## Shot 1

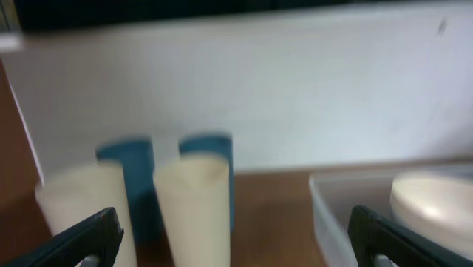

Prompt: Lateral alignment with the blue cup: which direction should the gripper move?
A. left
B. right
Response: A.

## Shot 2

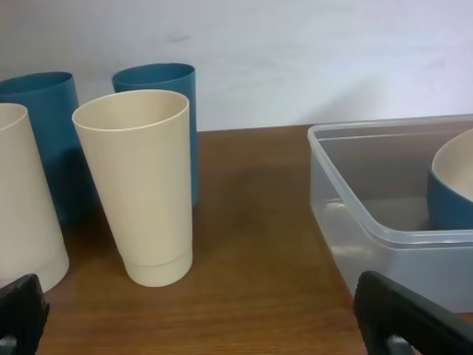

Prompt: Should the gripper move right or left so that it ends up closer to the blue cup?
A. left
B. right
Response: A.

